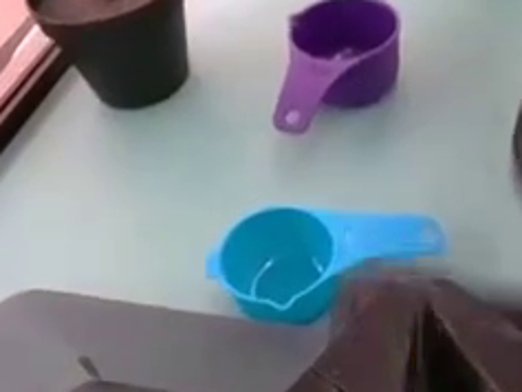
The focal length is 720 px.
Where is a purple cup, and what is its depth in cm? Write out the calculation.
Location: (329, 36)
Edge pixels: (290, 60), (397, 66)
Size in pixels = √((397 - 290)² + (66 - 60)²) = 107 px
Physical size ≈ 8.2 cm
Depth = focal length × physical size / size in pixels = 720 × 8.2 / 107 = 55.2 cm
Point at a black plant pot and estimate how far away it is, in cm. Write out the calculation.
Location: (117, 36)
Edge pixels: (57, 43), (184, 6)
Size in pixels = √((184 - 57)² + (43 - 6)²) = 132 px
Physical size ≈ 9.7 cm
Depth = focal length × physical size / size in pixels = 720 × 9.7 / 132 = 52.9 cm
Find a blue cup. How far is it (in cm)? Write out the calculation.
Location: (289, 247)
Edge pixels: (325, 212), (325, 313)
Size in pixels = 313 - 212 = 101 px
Physical size ≈ 6.0 cm
Depth = focal length × physical size / size in pixels = 720 × 6.0 / 101 = 42.8 cm
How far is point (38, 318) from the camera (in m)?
0.370
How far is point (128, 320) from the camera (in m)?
0.371
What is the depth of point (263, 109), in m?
0.565
